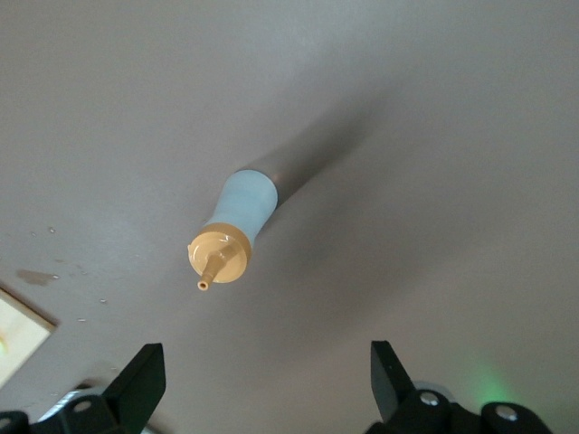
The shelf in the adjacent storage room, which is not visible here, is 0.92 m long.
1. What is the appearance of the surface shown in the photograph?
Smooth, plain grey
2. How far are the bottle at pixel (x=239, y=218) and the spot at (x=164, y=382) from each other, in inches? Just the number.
7.9
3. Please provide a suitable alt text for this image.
A robot gripper's view of a light blue bottle with a tan nozzle cap on a plain grey surface.
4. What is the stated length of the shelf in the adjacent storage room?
0.92 m
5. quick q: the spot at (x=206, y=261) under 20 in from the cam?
Yes
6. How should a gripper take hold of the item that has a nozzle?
It should grasp the item gently around its body, avoiding pressure on the nozzle.
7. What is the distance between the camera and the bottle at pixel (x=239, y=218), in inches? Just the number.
13.2
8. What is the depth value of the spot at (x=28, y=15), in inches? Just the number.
15.2
